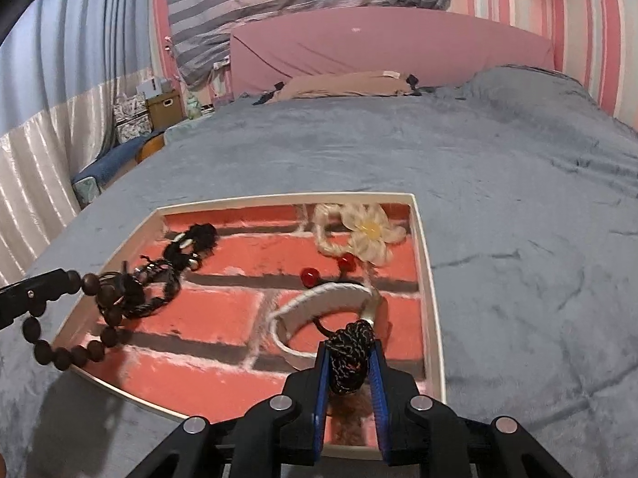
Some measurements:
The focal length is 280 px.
(1) What would a ruler say the cream flower scrunchie near (x=372, y=230) is, lengthwise?
1. 181 millimeters 2. 87 millimeters
Solution: 2.
(2) The cream flower scrunchie near (x=372, y=230) from the grey plush blanket near (x=569, y=237), distance?
1. 449 millimeters 2. 255 millimeters 3. 82 millimeters 4. 145 millimeters
Solution: 2.
(3) Find the distance between the grey plush blanket near (x=569, y=237) and the camera.
1. 266 millimeters 2. 1206 millimeters 3. 567 millimeters
Solution: 1.
